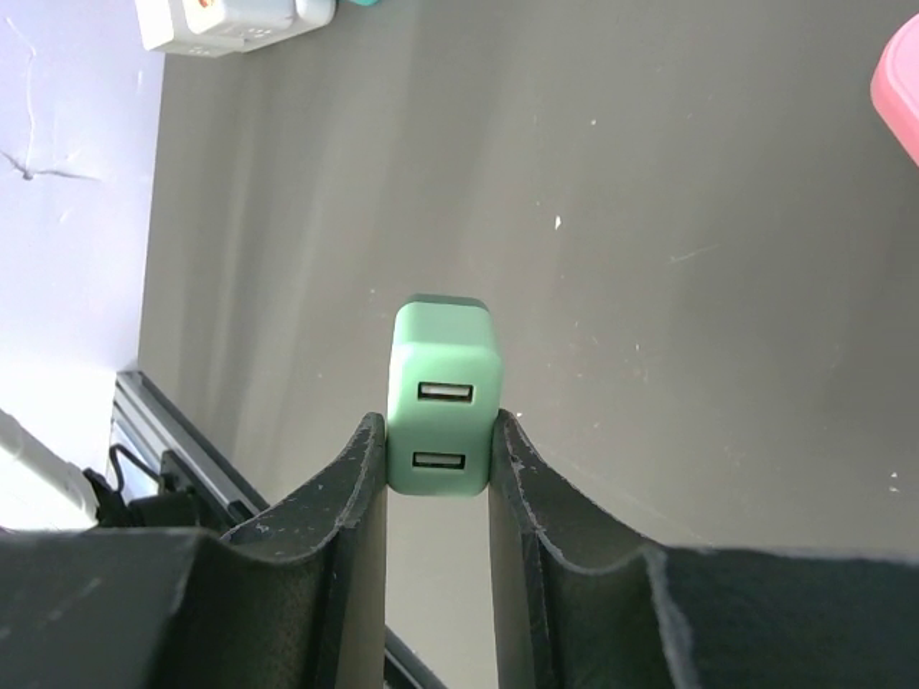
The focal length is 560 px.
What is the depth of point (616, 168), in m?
0.272
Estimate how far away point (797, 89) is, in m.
0.220
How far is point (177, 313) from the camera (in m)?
0.643
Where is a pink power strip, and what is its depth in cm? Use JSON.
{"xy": [895, 85], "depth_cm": 16.3}
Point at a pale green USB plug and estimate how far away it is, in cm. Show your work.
Location: (445, 365)
Endpoints: (389, 393), (498, 399)
Apparent span = √((498 - 389)² + (399 - 393)²) = 109 px
Actual span ≈ 2.5 cm
Distance from the camera = focal length · actual span / apparent span = 560 · 2.5 / 109 = 12.8 cm
